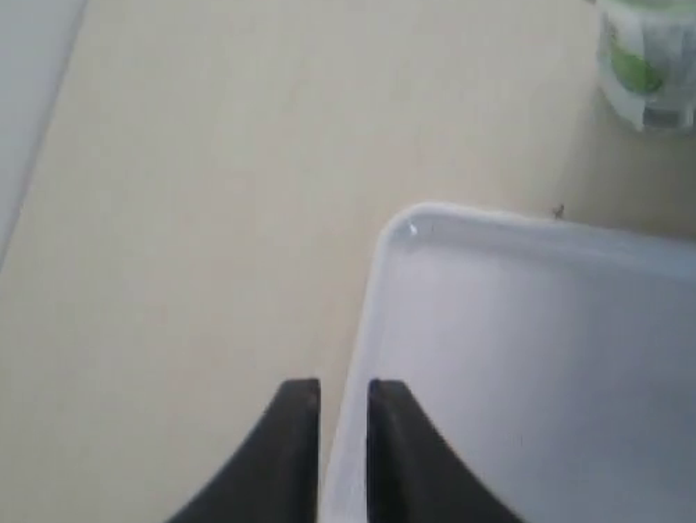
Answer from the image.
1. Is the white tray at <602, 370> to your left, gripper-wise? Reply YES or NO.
NO
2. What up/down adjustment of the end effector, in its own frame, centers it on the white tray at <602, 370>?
down: 104 millimetres
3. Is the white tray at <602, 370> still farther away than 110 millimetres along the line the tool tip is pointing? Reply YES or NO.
YES
